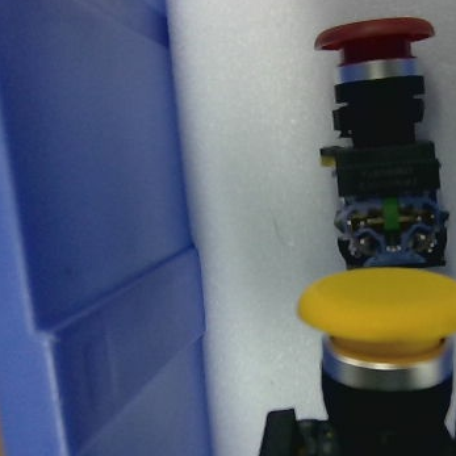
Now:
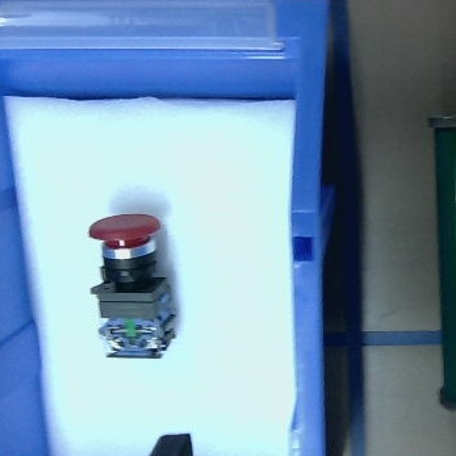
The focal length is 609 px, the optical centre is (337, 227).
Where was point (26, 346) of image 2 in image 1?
[186, 286]
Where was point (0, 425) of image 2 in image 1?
[166, 413]
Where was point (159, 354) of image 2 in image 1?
[440, 260]
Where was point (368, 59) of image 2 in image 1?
out of view
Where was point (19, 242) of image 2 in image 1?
[169, 108]
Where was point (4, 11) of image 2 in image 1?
out of view
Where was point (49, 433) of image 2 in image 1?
[217, 444]
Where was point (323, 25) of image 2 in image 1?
out of view
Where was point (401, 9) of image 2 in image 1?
out of view
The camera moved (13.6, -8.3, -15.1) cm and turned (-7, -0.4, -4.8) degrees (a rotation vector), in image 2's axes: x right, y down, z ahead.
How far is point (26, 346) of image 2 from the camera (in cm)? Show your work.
Same point in image 1: (186, 286)
Lens distortion: small
With the camera's turn undone = (186, 286) rotated by (7, 0.4, 4.8) degrees = (190, 199)
Disparity in x = 190 - 26 = 164 px
Pixels from centre = 190 - 337 = -147 px
Depth = (focal length · move right - pixels from centre · move ahead) / disparity = (609 · 13.6 - (-147) · (-15.1)) / 164 = (8282.4 - 2219.7) / 164 = 6062.7 / 164 = 37.0 cm
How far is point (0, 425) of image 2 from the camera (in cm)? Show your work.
Same point in image 1: (166, 413)
Lens distortion: small
With the camera's turn undone = (166, 413) rotated by (7, 0.4, 4.8) degrees = (164, 320)
Disparity in x = 164 - 0 = 164 px
Pixels from centre = 164 - 337 = -173 px
Depth = (focal length · move right - pixels from centre · move ahead) / disparity = (609 · 13.6 - (-173) · (-15.1)) / 164 = (8282.4 - 2612.3) / 164 = 5670.1 / 164 = 34.6 cm
